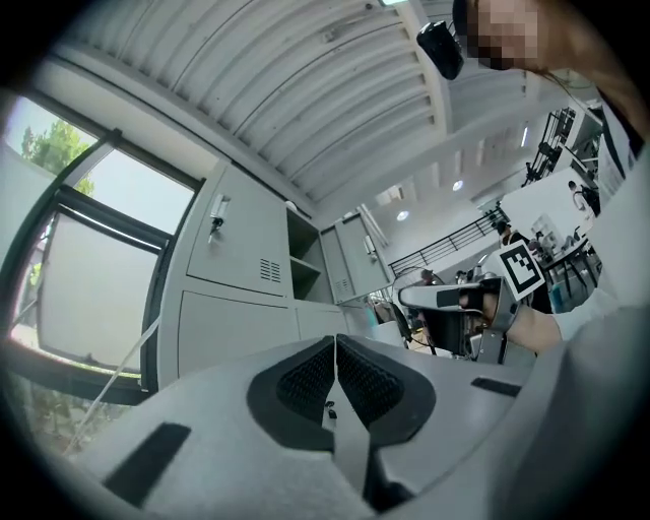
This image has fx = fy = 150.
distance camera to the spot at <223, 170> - 406 mm
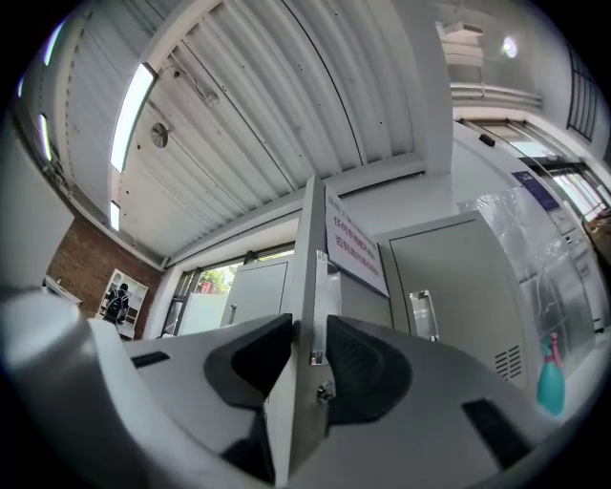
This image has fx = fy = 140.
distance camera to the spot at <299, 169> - 1278 mm
